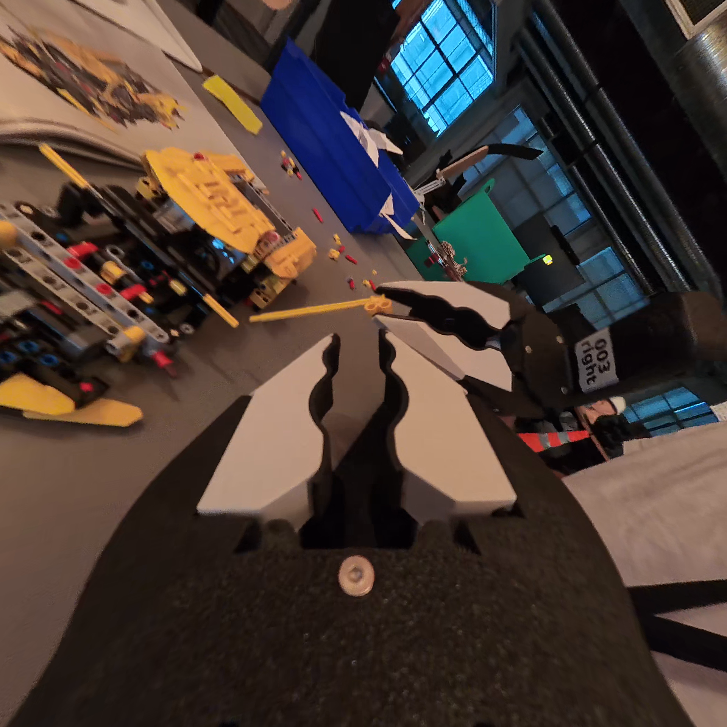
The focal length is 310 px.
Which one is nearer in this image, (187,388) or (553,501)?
(553,501)

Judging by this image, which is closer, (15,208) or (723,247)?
(15,208)

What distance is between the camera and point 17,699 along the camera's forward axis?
9.4 centimetres

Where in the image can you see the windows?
(440, 70)

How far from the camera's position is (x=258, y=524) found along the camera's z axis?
0.062 metres

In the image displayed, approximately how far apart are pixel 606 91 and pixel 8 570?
6.138 metres

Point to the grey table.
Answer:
(98, 472)

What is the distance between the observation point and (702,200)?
3613mm

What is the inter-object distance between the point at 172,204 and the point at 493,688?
0.861ft

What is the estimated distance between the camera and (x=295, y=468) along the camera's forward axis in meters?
0.071

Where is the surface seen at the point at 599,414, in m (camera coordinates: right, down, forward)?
(2.282, 0.493, 2.952)

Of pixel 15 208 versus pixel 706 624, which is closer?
pixel 15 208

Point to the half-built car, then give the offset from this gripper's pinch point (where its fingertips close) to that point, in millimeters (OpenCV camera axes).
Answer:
[118, 251], offset (-133, -46, 13)

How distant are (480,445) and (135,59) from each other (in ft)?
1.583

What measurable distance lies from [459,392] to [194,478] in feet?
0.247

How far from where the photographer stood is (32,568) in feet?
0.357

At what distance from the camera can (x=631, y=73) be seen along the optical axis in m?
3.536

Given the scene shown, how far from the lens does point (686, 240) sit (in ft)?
13.055

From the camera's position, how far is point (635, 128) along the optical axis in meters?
3.827

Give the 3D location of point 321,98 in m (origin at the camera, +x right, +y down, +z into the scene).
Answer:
(-0.065, -0.411, 0.474)
